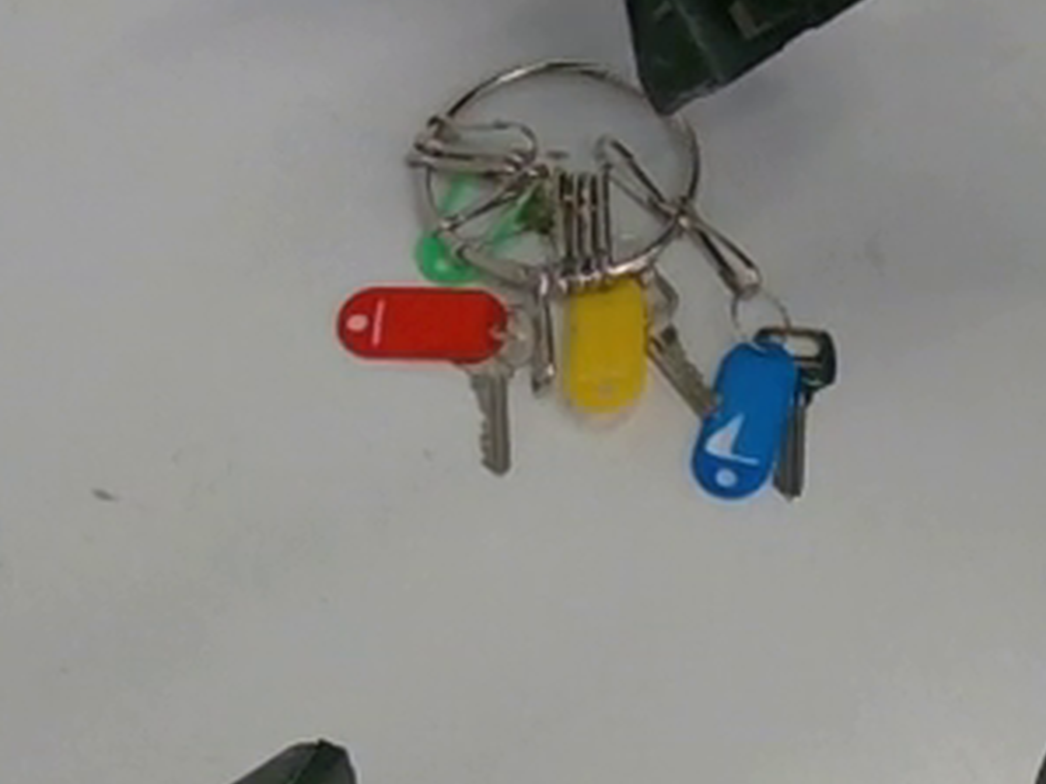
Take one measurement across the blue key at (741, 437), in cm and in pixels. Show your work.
Actual size ≈ 4.6 cm
Edges: (724, 494), (770, 343)
Size in the image = √((770 − 724)² + (494 − 343)²) = 158 px
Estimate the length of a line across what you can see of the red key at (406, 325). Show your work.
Actual size ≈ 4.7 cm
Edges: (341, 325), (505, 325)
Size in the image = 505 − 341 = 164 px
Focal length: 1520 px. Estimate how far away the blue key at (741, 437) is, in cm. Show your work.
Depth = focal length × actual size ÷ size in the image = 1520 × 4.6 ÷ 158 = 44.3 cm
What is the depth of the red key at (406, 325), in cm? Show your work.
Depth = focal length × actual size ÷ size in the image = 1520 × 4.7 ÷ 164 = 43.6 cm
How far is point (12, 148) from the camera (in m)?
0.455
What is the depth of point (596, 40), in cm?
47.1
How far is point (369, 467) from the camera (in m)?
0.421
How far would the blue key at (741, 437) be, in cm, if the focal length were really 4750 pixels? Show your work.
Depth = focal length × actual size ÷ size in the image = 4750 × 4.6 ÷ 158 = 138.3 cm
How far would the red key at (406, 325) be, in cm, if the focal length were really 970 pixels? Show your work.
Depth = focal length × actual size ÷ size in the image = 970 × 4.7 ÷ 164 = 27.8 cm
